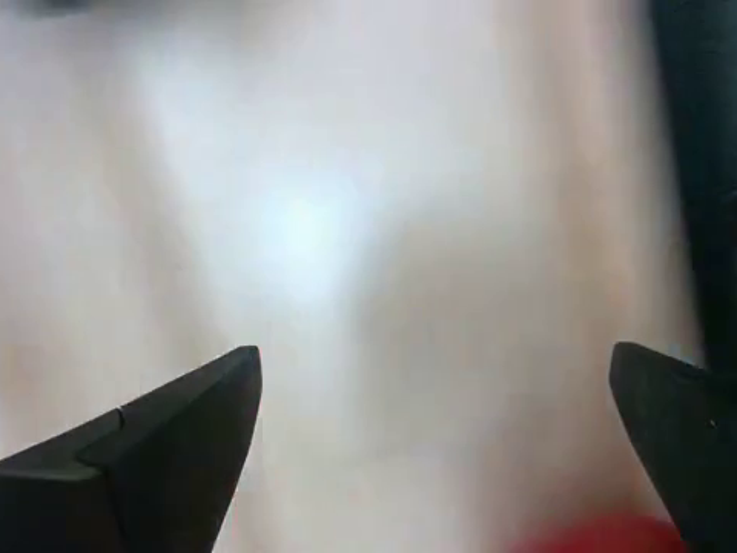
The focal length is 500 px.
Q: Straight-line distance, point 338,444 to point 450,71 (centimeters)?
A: That's roughly 11.0 centimeters.
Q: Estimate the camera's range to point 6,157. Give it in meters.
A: About 0.150 meters from the camera.
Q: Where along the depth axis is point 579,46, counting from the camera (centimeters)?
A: About 12.1 centimeters.
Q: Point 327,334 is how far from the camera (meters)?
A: That's 0.144 meters.
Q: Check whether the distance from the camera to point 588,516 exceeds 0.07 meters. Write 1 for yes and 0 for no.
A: 1
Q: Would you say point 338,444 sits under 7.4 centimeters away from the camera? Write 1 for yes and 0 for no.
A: 0
